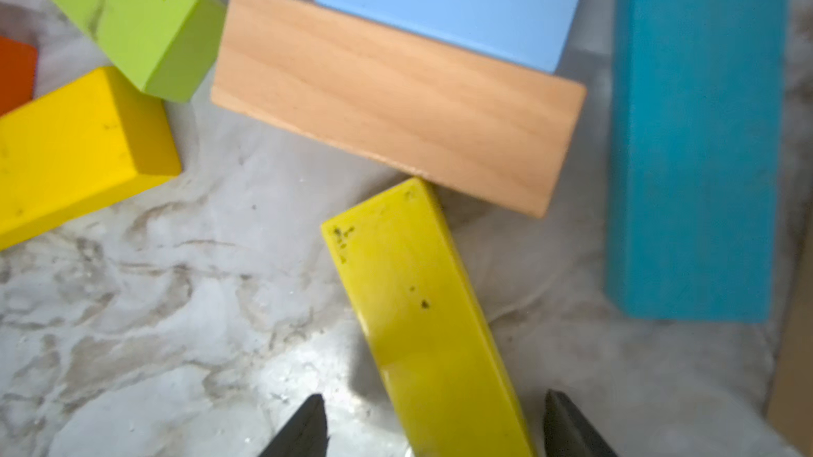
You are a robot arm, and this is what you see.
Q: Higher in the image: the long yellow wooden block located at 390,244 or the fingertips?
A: the long yellow wooden block located at 390,244
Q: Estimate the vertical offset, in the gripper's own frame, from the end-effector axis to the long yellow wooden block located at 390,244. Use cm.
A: 4.4 cm up
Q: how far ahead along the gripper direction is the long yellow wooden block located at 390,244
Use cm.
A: 1.0 cm
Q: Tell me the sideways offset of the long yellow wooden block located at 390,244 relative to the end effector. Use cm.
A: 1.2 cm to the left
